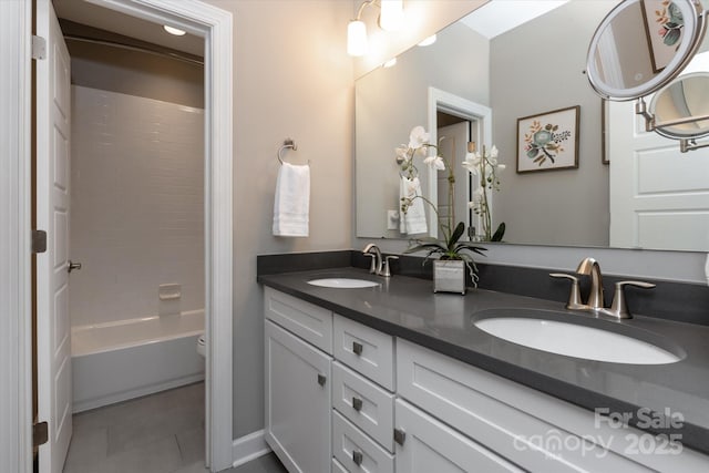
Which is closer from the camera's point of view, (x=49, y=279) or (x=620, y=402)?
(x=620, y=402)

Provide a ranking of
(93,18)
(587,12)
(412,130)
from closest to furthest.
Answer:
(587,12) → (412,130) → (93,18)

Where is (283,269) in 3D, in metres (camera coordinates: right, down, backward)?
(-0.35, 0.16, -1.69)

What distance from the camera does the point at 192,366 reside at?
2.31 meters

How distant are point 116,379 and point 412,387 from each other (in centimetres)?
201

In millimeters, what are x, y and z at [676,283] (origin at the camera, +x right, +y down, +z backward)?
(805, 116, -869)

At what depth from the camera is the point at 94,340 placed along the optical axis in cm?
235

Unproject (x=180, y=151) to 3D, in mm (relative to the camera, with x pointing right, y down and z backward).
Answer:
(-1414, -691, -2814)

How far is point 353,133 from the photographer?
6.40 ft

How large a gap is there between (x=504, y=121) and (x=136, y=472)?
6.78 feet

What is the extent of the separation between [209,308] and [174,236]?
1.56 metres

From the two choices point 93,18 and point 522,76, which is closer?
point 522,76

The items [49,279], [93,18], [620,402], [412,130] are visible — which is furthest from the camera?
[93,18]

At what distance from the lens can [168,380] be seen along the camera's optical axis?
87.4 inches

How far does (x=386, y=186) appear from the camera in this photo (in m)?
1.80

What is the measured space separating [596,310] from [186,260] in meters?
2.80

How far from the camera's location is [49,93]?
4.18 feet

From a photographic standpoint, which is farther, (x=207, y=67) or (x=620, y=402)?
(x=207, y=67)

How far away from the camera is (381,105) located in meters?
1.81

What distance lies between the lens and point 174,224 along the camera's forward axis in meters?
2.80

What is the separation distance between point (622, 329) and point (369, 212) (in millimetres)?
1238

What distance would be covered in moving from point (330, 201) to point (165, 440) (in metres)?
1.45

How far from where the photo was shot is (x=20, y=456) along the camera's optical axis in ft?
3.87
